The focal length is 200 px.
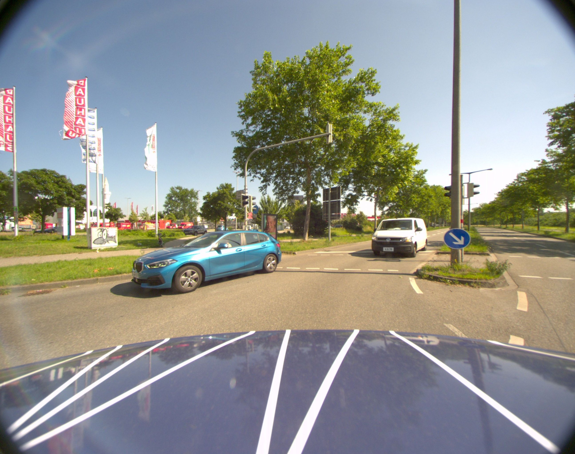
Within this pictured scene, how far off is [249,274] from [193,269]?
5.65 ft

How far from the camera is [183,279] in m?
4.56

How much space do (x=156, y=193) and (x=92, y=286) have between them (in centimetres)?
1805

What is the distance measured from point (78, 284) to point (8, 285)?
1.36 meters

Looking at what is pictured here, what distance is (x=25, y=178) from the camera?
2372 centimetres

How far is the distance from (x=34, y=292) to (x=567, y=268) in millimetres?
16992

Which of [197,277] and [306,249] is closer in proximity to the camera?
[197,277]

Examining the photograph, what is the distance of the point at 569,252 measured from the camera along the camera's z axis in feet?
39.6

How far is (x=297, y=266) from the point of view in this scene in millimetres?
8469

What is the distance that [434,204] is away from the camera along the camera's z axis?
46.4 m

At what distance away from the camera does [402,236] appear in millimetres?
9646

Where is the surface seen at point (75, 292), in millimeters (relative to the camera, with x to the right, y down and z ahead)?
(-5626, 1671, 5324)

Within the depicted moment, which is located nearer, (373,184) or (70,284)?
(70,284)

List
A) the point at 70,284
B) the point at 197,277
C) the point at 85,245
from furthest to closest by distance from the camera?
the point at 85,245 → the point at 70,284 → the point at 197,277

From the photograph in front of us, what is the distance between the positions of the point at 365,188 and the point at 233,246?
2260 cm

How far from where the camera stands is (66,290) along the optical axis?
207 inches

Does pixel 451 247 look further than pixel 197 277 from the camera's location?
Yes

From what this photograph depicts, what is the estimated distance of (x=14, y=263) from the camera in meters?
8.59

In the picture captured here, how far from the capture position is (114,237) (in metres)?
12.1

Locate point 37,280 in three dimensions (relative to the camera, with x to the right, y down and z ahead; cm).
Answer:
(-694, 141, 557)

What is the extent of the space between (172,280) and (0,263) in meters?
10.5

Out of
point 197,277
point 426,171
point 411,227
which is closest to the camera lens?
point 197,277

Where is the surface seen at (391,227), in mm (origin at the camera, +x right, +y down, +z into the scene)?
(5998, -104, 11802)
